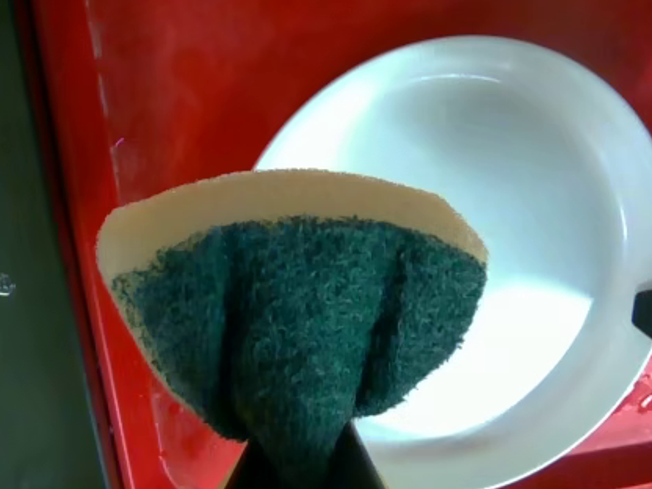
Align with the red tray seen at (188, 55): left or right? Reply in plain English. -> Aligning the TCP with the red tray seen at (188, 55) requires a shift to the left.
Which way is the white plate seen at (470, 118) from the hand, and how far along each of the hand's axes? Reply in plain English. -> Getting the fingertips onto the white plate seen at (470, 118) requires moving 64 mm to the right, 32 mm up and 135 mm forward.
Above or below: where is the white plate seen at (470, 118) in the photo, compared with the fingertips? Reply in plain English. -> The white plate seen at (470, 118) appears above the fingertips in the photo.
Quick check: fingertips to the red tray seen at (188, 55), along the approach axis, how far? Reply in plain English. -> The forward offset of the red tray seen at (188, 55) from the gripper's fingertips along the gripper's pointing direction is 127 mm.
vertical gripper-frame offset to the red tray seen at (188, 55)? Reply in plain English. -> Seen from the wrist camera, the red tray seen at (188, 55) sits off the gripper axis vertically, at 56 mm up.
